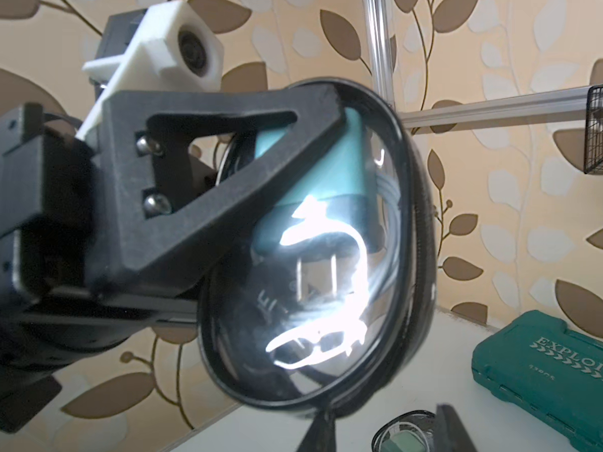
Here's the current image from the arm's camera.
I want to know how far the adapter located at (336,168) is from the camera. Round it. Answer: It's about 11 cm away.
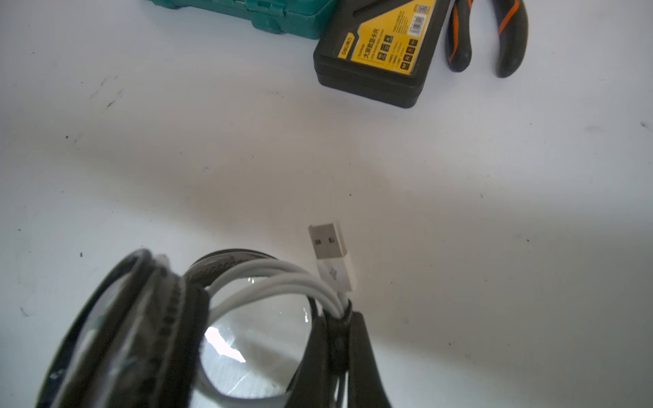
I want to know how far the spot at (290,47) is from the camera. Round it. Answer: It's about 22 cm away.
